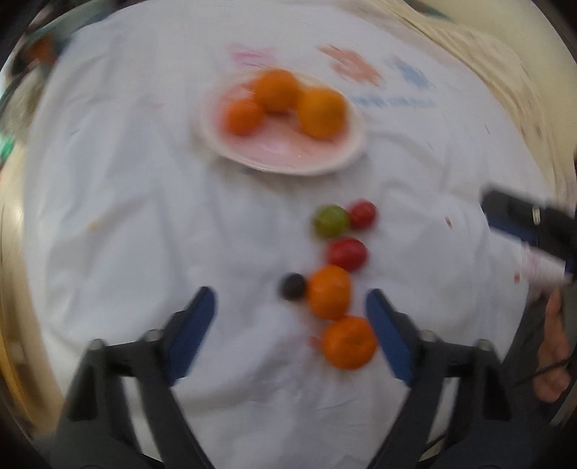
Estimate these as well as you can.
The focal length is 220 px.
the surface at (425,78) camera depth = 356 millimetres.
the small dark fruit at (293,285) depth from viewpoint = 176 millimetres.
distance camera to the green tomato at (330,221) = 194 millimetres.
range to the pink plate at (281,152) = 235 millimetres.
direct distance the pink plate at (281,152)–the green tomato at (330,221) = 99 millimetres.
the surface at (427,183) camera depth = 247 millimetres.
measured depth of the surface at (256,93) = 219 millimetres.
